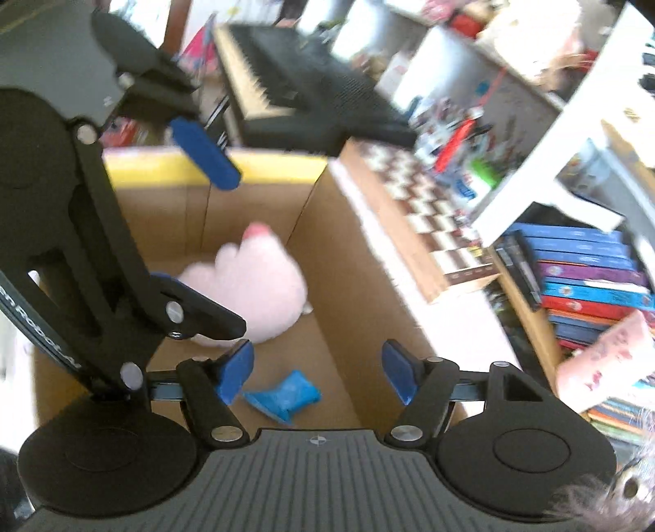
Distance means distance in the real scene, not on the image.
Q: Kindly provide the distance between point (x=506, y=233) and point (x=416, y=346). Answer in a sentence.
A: It comes to 37.2 centimeters.
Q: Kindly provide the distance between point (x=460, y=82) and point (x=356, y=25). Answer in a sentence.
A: It comes to 41.0 centimeters.
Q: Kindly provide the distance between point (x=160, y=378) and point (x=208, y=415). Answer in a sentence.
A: It comes to 3.0 centimeters.
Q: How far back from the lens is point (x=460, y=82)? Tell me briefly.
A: Close to 62.4 centimeters.
